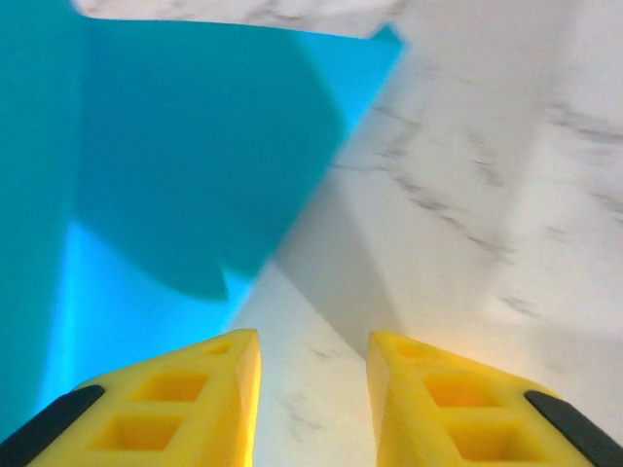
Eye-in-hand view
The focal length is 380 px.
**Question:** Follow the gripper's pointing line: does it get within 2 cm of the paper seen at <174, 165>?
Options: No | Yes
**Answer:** No

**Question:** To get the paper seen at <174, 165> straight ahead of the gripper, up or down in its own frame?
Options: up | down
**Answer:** up

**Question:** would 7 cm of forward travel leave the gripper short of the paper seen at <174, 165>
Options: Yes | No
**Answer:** No

